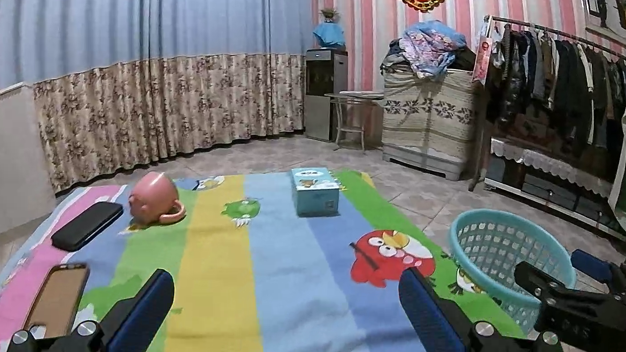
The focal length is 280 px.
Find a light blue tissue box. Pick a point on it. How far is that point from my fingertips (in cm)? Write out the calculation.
Where the fingertips would meet: at (283, 266), depth ≈ 13.1 cm
Light blue tissue box: at (315, 192), depth ≈ 44.9 cm
Forward = object depth - fingertip depth = 44.9 - 13.1 = 31.8 cm
Right of the fingertips ≈ 5.0 cm
Down from the fingertips ≈ -3.8 cm
Distance = √(forward² + right² + down²) = √(31.8² + 5.0² + (-3.8)²) = 32.4 cm
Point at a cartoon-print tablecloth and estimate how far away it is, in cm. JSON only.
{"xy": [285, 268], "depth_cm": 33.5}
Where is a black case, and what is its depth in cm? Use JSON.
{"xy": [87, 225], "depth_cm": 39.4}
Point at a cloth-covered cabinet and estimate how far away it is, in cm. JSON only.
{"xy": [427, 120], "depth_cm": 189.4}
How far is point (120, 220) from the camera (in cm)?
44.1
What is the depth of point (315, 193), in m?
0.449
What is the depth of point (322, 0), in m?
2.703
